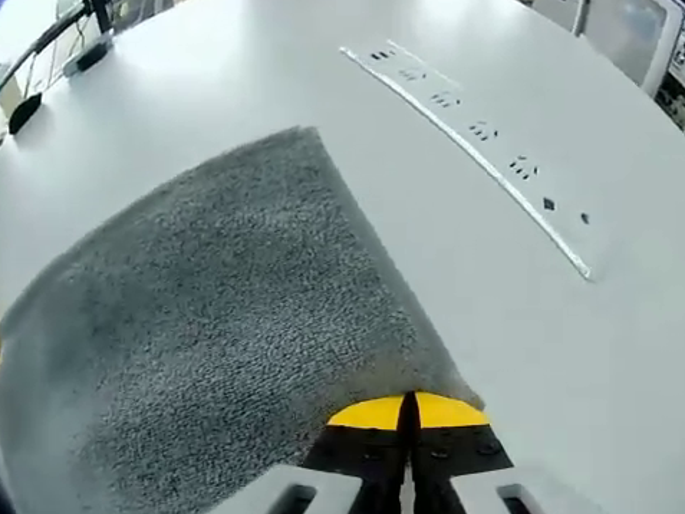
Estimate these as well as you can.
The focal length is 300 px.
### Could you tell me how far apart the spot at pixel (x=398, y=117) and the spot at pixel (x=519, y=391) really are? (in mm)
192 mm.

### Estimate depth: the spot at pixel (x=509, y=247). (in mm)
154 mm.

### distance from camera to the spot at pixel (x=448, y=157)? (in mm)
183 mm.

### Say the depth of the spot at pixel (x=249, y=239). (in mm)
134 mm.

